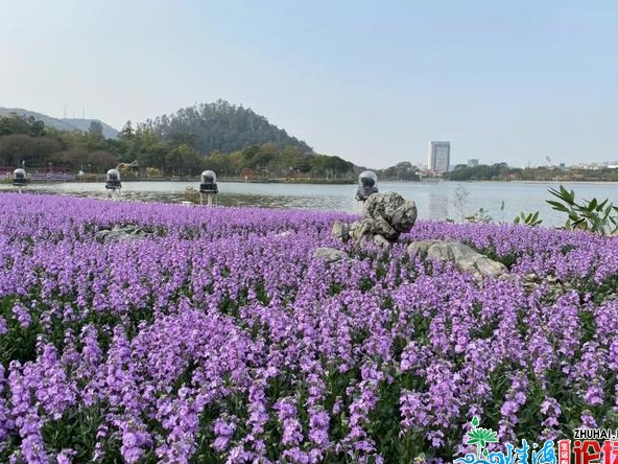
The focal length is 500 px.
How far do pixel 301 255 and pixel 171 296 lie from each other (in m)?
2.97

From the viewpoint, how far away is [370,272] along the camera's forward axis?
8508 mm

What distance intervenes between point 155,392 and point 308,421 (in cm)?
123

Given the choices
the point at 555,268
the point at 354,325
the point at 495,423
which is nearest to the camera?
the point at 495,423

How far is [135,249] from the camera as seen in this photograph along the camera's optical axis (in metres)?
9.68

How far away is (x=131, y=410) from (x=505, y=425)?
8.36ft

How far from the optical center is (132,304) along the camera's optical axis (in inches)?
251

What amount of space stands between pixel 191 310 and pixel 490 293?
3819 mm

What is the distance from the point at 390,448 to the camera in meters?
3.55

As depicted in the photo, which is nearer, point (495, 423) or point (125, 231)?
point (495, 423)

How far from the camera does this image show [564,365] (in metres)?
4.63

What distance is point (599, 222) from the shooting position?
1474cm

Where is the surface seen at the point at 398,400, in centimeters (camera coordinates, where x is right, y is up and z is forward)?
(74, -139, 409)

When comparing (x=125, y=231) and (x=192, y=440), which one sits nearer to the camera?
(x=192, y=440)

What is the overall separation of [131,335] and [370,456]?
139 inches

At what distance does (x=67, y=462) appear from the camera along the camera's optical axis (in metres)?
2.96

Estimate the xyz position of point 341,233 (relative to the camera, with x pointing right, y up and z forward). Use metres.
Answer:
(0.82, -0.04, 12.46)

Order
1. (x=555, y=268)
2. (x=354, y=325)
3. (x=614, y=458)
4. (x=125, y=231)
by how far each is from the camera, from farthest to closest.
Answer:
(x=125, y=231)
(x=555, y=268)
(x=354, y=325)
(x=614, y=458)

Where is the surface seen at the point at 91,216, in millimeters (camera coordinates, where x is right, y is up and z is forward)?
(-6633, 459, 15223)

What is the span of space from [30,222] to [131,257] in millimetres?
7319

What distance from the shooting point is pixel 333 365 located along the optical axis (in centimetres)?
460

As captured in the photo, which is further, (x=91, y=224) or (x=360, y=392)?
(x=91, y=224)

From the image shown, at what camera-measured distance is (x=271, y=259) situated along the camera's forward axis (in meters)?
8.85
